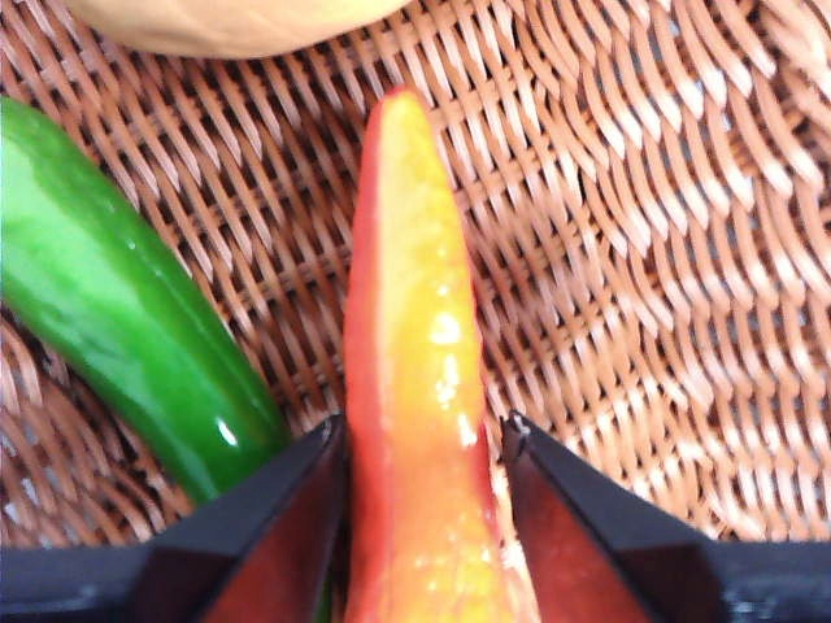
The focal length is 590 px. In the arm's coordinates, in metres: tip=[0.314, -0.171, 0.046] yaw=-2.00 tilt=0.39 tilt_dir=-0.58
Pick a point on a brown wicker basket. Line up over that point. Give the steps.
Brown wicker basket: pixel (639, 143)
Spot straight below the gripper: (429, 454)
Offset right in the image ≈ 0.050 m
Offset up in the image ≈ 0.069 m
Image right, in the arm's axes = (cos(yaw), sin(yaw)) = (cos(-2.00), sin(-2.00)) = (-0.416, -0.909)
Image up, in the arm's axes = (-sin(yaw), cos(yaw)) = (0.909, -0.416)
Move = offset right · image right + offset up · image up = 0.050 · (-0.416, -0.909) + 0.069 · (0.909, -0.416) = (0.042, -0.074) m
Target = tip + move = (0.314, -0.171) + (0.042, -0.074) = (0.356, -0.245) m
Length of the move = √(0.042² + (-0.074)²) = 0.085 m
Lined up to begin with (within 0.02 m)? 0.085 ≥ 0.02, so no
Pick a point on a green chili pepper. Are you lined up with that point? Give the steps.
Green chili pepper: pixel (94, 282)
Spot straight below the gripper: (429, 454)
Offset right in the image ≈ -0.065 m
Offset up in the image ≈ 0.035 m
Image right, in the arm's axes = (cos(yaw), sin(yaw)) = (cos(-2.00), sin(-2.00)) = (-0.416, -0.909)
Image up, in the arm's axes = (-sin(yaw), cos(yaw)) = (0.909, -0.416)
Move = offset right · image right + offset up · image up = -0.065 · (-0.416, -0.909) + 0.035 · (0.909, -0.416) = (0.059, 0.045) m
Target = tip + move = (0.314, -0.171) + (0.059, 0.045) = (0.373, -0.126) m
Length of the move = √(0.059² + 0.045²) = 0.074 m
Lined up (within 0.02 m)? 0.074 ≥ 0.02, so no
